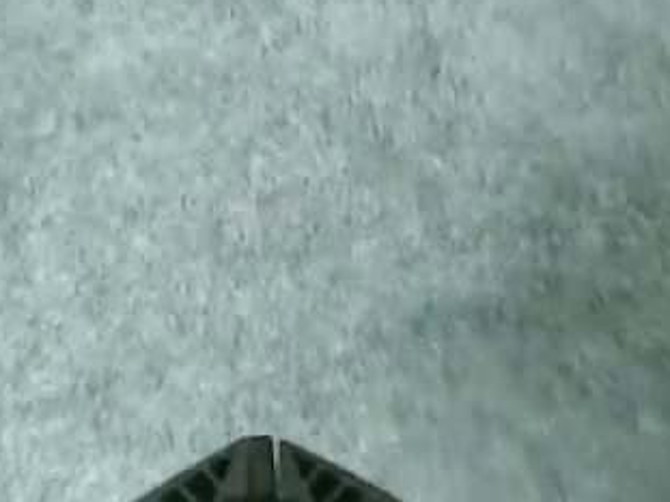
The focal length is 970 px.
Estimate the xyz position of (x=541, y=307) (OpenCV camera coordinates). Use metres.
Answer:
(0.056, 0.015, 0.262)

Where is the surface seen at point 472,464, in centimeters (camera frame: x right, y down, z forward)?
(3.6, 5.6, 25.2)

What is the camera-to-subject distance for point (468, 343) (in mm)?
261

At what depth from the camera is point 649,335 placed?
0.257 m

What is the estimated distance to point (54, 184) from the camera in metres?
0.285

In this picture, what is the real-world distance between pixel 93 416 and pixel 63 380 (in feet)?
0.046

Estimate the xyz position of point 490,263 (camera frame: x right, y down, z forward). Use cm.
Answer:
(4.3, 0.4, 26.6)

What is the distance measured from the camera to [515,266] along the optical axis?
266 millimetres

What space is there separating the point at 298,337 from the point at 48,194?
0.281ft

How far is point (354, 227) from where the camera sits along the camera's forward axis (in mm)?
273

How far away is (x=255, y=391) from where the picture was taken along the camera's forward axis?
0.263 meters

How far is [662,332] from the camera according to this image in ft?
0.843

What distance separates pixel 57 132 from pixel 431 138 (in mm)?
111

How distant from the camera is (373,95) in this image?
28.3 centimetres

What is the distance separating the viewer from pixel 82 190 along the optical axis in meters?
0.284

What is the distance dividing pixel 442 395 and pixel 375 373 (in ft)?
0.062

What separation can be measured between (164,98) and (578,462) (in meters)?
0.157

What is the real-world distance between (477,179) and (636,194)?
0.142ft
